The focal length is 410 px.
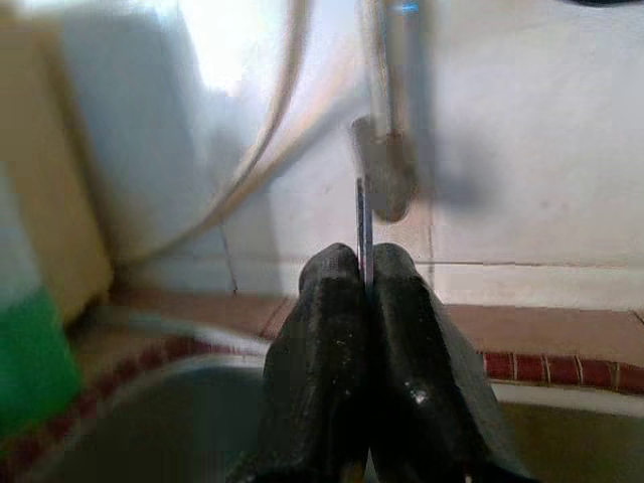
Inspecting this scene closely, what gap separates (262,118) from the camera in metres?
0.34

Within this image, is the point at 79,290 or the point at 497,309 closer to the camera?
the point at 497,309

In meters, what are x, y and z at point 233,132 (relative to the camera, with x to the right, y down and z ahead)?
(-0.076, -0.090, 0.350)

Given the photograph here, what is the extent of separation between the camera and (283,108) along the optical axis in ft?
1.08

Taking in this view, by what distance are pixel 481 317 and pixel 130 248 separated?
0.35m

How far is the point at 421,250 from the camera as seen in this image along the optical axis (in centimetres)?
34.5

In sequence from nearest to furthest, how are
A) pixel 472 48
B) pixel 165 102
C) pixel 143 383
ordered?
1. pixel 472 48
2. pixel 143 383
3. pixel 165 102

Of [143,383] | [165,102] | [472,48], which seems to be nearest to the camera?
[472,48]

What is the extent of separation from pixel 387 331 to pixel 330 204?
0.947 ft

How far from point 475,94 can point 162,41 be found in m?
0.26

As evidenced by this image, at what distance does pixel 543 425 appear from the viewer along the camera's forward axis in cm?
25.8

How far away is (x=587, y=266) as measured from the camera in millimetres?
316

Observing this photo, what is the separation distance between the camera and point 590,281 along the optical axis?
318 mm

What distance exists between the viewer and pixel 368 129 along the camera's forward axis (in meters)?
0.25

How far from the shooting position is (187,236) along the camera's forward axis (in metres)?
0.40

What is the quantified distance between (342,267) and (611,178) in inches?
11.69

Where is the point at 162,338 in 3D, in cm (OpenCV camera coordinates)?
(-13.6, 8.8, 34.6)

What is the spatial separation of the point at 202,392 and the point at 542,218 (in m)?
0.30

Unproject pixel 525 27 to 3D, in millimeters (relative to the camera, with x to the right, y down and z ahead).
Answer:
(137, -140, 271)

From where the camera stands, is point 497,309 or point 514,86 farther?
point 497,309

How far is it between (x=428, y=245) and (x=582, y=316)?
0.426 feet

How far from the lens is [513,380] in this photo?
26.8 centimetres
